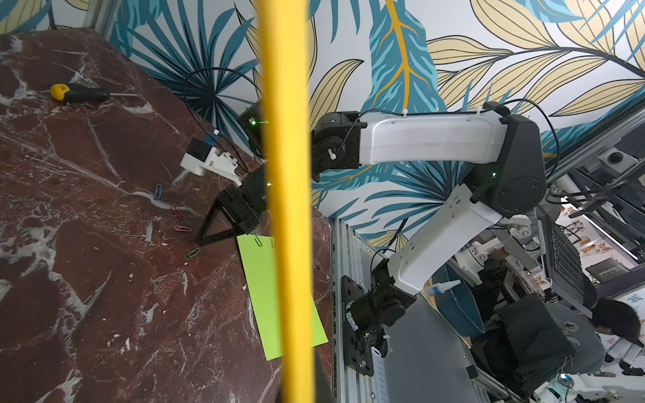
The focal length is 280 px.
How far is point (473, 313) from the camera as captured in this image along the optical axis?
39.74 inches

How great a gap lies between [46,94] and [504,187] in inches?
26.70

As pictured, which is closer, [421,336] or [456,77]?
[456,77]

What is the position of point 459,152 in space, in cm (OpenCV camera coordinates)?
(18.2, -6.2, 38.8)

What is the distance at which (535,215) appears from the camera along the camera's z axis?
74.6cm

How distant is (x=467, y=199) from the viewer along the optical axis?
0.433 metres

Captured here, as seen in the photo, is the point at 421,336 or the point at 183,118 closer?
the point at 183,118

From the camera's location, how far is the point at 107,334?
279mm

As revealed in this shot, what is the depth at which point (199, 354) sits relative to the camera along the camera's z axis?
0.336 metres

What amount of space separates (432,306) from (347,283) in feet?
1.429

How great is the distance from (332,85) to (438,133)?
13.88 inches

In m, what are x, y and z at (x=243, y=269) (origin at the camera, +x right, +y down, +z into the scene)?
(-0.139, 0.111, 0.469)

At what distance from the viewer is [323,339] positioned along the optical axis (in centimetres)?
50.5

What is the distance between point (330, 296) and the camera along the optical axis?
0.599 metres

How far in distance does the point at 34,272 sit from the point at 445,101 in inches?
30.29

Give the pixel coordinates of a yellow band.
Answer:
(285, 172)

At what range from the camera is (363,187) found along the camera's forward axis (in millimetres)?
800

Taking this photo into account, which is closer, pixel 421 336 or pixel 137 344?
pixel 137 344
